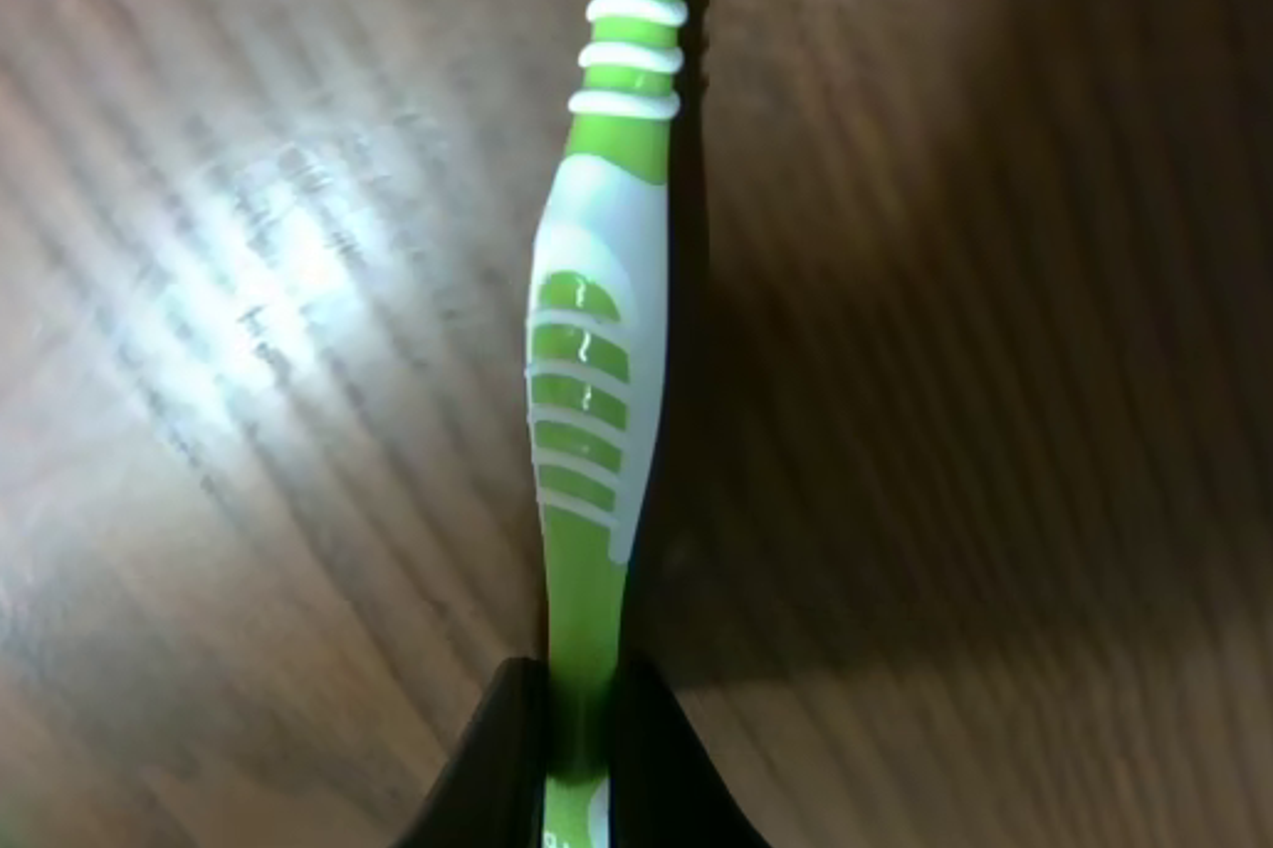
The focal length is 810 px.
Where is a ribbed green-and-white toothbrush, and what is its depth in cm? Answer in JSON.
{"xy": [596, 285], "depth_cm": 7.4}
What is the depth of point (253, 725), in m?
0.11
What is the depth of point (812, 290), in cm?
7.6
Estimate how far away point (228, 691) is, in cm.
10.8
